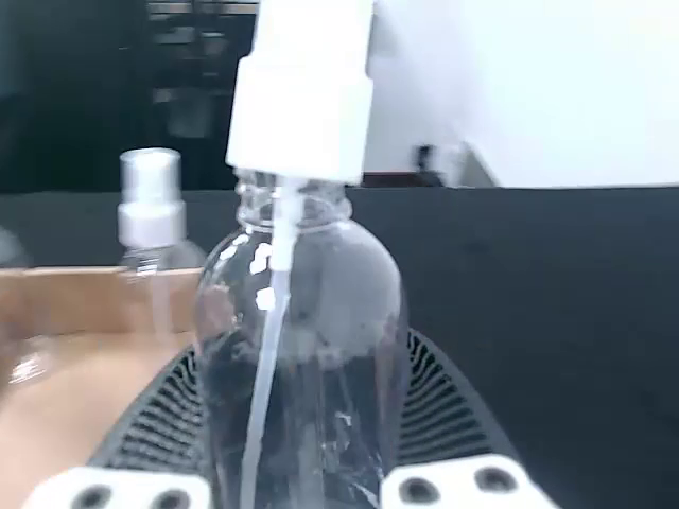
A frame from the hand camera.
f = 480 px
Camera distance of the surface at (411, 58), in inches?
The camera is 55.6 inches from the surface at (411, 58).

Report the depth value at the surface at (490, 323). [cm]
Depth: 31.5 centimeters.

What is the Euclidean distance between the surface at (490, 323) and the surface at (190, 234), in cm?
Estimated: 23.8 centimeters.

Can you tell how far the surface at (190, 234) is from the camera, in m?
About 0.389 meters from the camera.

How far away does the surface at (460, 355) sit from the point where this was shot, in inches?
Roughly 11.6 inches from the viewpoint.

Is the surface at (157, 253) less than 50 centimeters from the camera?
yes

